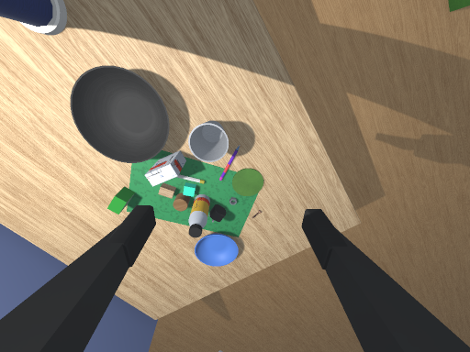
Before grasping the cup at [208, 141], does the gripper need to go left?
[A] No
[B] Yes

[B]

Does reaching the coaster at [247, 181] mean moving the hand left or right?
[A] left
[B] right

[B]

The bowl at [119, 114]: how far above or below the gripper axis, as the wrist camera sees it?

up 1.5 cm

